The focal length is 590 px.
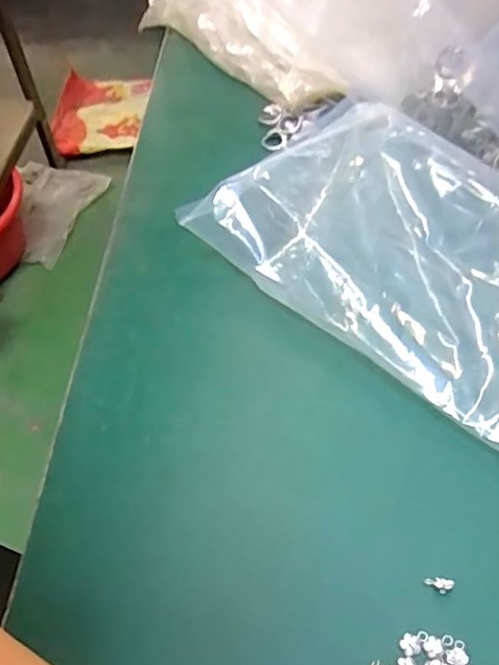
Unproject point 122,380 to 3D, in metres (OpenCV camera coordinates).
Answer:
(-0.078, 0.034, 0.379)

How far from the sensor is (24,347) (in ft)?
4.413

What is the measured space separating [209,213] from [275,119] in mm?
197

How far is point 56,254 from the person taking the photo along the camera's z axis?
1590 millimetres

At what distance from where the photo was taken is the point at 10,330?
139.8 centimetres

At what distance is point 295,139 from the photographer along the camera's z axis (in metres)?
0.560

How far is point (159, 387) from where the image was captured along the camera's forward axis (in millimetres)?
377

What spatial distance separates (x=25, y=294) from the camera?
1467mm

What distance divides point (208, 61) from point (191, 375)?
412 mm

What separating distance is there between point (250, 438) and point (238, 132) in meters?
0.327

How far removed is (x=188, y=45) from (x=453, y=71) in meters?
0.285

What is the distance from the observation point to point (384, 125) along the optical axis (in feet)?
1.622

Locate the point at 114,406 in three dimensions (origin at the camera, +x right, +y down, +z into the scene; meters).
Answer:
(-0.081, 0.049, 0.366)

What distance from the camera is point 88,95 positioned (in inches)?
82.36

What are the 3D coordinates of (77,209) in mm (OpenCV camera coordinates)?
(-445, -297, 1696)

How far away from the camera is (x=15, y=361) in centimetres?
132.8
